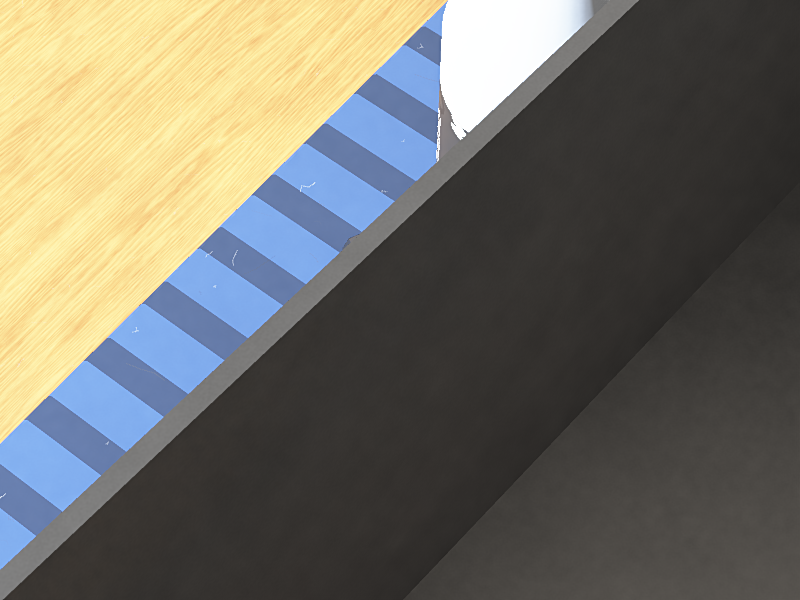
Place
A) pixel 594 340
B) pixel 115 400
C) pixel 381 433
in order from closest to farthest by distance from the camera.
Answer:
pixel 381 433 → pixel 594 340 → pixel 115 400

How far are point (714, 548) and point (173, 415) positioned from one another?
0.900 ft

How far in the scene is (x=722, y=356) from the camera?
0.709m

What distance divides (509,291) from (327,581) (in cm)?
9.9

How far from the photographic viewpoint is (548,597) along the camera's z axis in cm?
66.2

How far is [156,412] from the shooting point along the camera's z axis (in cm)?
70.2

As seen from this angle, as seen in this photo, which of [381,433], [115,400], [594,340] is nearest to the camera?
[381,433]

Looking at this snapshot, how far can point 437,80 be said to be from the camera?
2.551 ft

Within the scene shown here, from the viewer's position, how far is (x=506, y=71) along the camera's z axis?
0.593 m

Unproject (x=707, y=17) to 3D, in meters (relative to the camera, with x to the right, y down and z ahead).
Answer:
(0.082, -0.076, 0.559)

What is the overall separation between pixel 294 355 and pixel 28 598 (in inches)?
3.21

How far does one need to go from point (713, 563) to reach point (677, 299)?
0.309 feet

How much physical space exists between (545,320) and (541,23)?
0.086 meters

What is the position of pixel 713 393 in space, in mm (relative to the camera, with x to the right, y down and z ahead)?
(105, 31, 701)

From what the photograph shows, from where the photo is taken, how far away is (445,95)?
2.054 feet

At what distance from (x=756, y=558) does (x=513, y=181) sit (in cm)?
20.9

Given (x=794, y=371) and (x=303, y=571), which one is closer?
(x=303, y=571)

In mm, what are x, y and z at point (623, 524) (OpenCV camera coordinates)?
(72, 73, 675)

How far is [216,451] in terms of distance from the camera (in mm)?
468

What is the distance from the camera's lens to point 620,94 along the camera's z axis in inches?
21.28

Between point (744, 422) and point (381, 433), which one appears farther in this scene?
point (744, 422)

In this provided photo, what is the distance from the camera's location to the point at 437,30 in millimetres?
790

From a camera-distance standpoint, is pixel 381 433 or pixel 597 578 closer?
pixel 381 433
